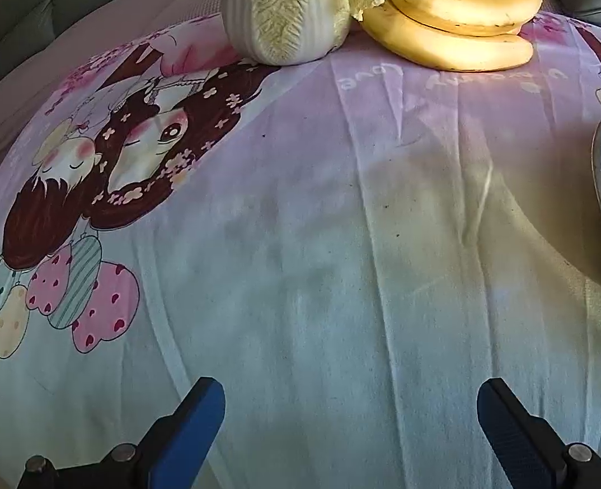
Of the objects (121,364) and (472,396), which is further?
(121,364)

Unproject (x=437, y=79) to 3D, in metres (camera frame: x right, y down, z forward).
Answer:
(0.104, -0.138, 0.240)

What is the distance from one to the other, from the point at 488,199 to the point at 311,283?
114 millimetres

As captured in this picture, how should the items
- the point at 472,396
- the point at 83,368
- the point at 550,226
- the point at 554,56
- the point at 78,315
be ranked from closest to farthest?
the point at 472,396 → the point at 550,226 → the point at 83,368 → the point at 78,315 → the point at 554,56

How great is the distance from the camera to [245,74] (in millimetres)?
289

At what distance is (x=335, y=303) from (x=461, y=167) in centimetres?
11.6

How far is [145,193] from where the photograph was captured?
0.24m

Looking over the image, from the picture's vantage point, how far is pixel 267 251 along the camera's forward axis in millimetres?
191

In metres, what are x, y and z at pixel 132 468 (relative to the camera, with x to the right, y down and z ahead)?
(-0.043, 0.051, 0.062)

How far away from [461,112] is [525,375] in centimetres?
18.2

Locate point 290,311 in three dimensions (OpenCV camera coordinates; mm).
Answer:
(-5, 34, 171)

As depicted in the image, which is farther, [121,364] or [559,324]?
[121,364]

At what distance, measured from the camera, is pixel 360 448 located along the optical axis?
13.1cm

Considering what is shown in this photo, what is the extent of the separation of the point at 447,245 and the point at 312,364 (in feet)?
0.31

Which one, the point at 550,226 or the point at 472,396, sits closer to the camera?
the point at 472,396

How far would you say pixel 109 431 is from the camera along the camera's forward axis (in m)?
0.16

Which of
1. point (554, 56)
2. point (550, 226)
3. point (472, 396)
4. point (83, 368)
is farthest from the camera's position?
point (554, 56)

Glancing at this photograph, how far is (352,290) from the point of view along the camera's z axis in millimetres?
169

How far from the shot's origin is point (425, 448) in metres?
0.12

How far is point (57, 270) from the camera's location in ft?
0.76

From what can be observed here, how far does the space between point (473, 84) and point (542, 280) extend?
17.3cm

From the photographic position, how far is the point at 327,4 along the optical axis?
0.700ft

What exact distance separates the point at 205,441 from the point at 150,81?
0.36m
